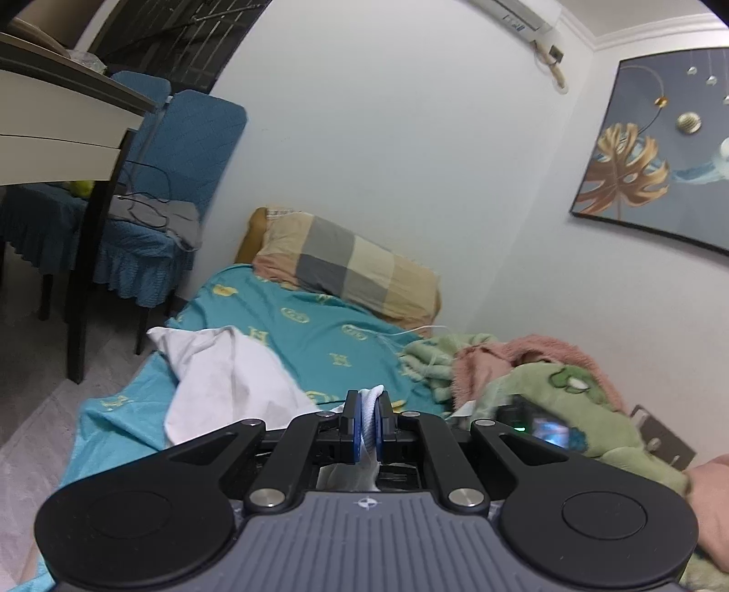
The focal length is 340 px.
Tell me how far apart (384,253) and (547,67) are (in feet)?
4.658

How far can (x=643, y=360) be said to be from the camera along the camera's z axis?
2.498ft

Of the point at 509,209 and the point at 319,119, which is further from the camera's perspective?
the point at 509,209

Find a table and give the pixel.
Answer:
(59, 119)

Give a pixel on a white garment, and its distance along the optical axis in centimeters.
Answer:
(228, 378), 36.1 centimeters

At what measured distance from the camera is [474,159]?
1.366 metres

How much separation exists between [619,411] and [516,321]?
2.832 feet

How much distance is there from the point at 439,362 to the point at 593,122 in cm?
144.7

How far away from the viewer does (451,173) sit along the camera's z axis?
4.492 feet

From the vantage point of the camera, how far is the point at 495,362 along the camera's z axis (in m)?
0.769

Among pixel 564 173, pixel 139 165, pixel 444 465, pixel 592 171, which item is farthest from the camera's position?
pixel 564 173

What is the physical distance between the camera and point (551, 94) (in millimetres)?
1303

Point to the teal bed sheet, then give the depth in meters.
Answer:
(319, 333), 0.821 meters

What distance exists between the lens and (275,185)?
124.8cm

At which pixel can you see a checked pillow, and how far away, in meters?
(346, 264), 1.151 meters

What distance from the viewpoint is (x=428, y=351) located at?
0.949 meters

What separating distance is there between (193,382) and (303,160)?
3.780ft

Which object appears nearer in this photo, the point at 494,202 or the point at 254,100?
the point at 254,100

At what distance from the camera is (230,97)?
1.091 m

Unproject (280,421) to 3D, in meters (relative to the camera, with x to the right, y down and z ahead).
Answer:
(-0.099, 0.116, 0.364)

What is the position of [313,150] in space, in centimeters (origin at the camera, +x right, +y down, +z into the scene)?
(-22.0, -67.2, 123.2)
